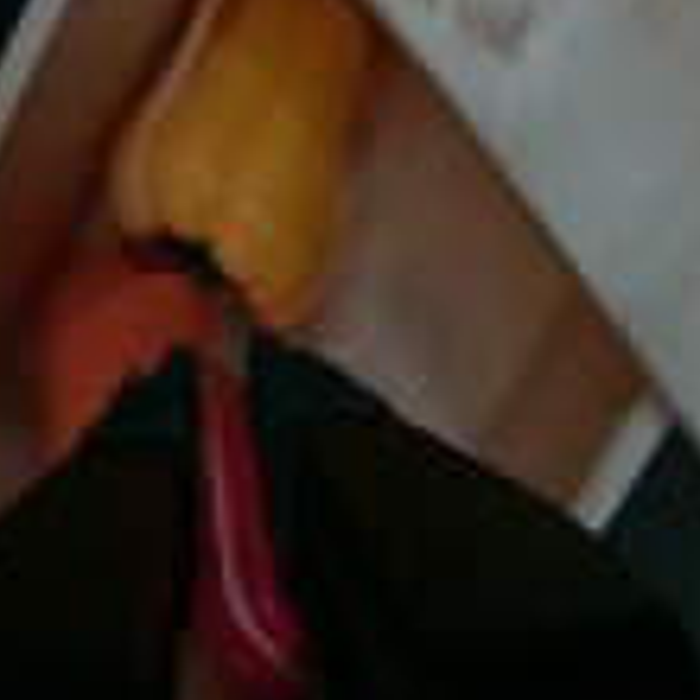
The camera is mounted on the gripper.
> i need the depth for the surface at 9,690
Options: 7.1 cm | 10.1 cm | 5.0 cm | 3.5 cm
7.1 cm
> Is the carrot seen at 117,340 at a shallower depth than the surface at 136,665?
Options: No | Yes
No
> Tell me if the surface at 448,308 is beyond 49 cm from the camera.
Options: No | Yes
No
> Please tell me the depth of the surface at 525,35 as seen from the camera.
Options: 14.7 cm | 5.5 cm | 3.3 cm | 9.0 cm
14.7 cm
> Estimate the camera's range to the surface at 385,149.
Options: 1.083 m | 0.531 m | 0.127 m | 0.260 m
0.260 m
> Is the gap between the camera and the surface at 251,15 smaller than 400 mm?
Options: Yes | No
Yes
